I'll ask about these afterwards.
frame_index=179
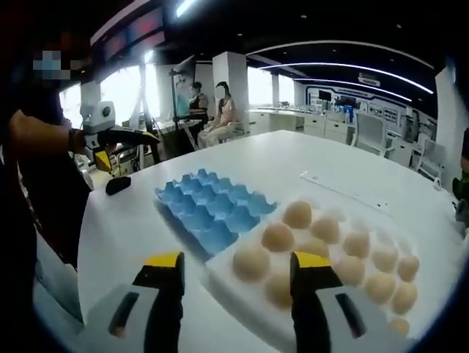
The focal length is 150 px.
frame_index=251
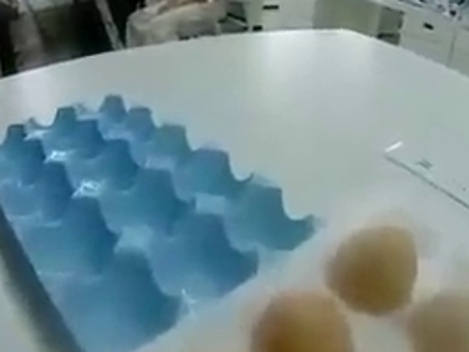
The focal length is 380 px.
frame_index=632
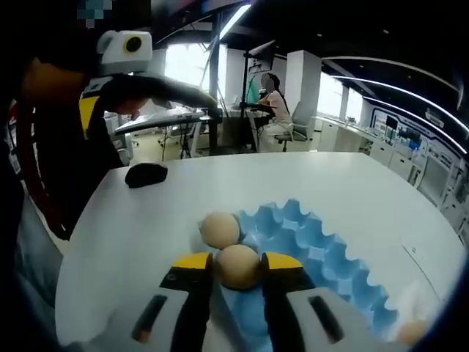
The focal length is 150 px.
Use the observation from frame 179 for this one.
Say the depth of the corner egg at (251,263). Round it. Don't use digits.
fourteen centimetres
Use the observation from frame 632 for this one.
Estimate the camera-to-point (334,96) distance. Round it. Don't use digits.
four hundred twenty-nine centimetres
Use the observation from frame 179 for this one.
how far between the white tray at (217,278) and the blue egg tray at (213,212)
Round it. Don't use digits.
twelve centimetres
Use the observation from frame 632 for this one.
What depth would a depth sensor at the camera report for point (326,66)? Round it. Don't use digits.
three hundred fifty centimetres
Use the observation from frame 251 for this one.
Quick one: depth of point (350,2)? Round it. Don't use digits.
three hundred two centimetres
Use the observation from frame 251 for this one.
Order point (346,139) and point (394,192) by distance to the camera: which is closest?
point (394,192)
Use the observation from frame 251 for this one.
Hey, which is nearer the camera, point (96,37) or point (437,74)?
point (437,74)
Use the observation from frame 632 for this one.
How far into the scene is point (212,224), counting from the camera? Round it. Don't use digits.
fourteen centimetres
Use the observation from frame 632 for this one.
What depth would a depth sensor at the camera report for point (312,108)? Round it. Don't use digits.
three hundred fifty-eight centimetres
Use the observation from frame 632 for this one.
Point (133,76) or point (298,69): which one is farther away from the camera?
point (298,69)
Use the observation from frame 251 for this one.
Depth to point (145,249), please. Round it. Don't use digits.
seventeen centimetres
